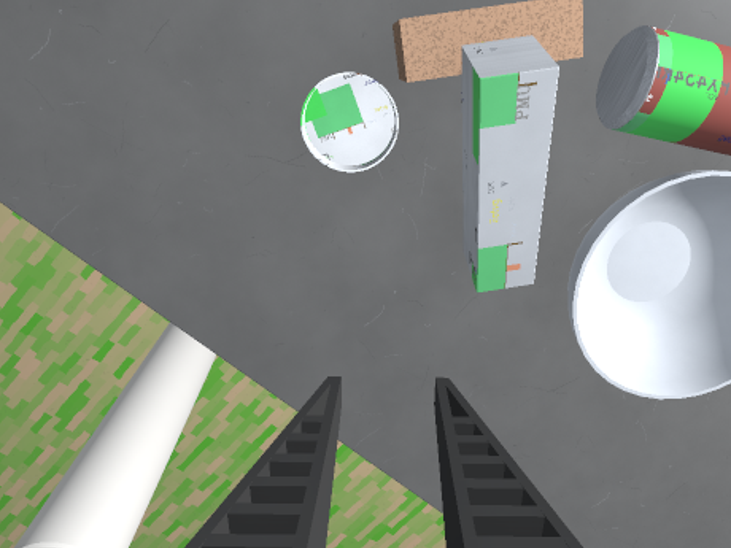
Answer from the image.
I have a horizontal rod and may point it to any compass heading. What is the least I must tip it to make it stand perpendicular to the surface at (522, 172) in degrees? 67
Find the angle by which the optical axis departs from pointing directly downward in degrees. 22
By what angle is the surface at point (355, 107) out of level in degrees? 0
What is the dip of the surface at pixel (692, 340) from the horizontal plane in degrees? 52
